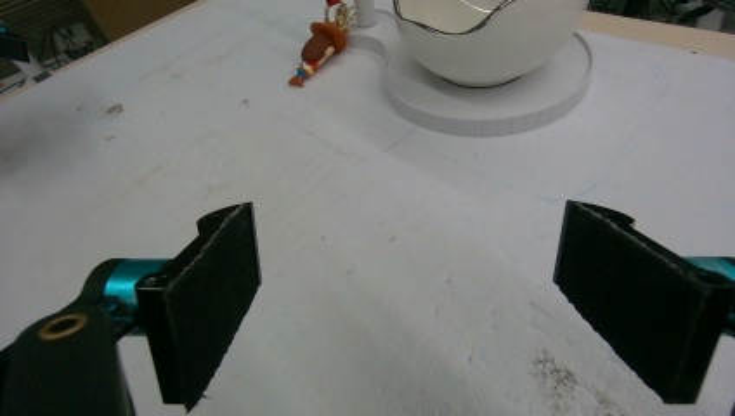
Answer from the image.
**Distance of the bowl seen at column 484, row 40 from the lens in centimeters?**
23.4 cm

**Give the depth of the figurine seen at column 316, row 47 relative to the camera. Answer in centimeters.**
36.2 cm

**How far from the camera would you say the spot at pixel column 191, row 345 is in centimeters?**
6.9 cm

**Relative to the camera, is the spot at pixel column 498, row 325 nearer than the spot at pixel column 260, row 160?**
yes

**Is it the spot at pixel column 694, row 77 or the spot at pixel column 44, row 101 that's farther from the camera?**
the spot at pixel column 44, row 101

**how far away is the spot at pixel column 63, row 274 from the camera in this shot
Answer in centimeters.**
25.5 cm

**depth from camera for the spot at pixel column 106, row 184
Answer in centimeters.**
31.4 cm

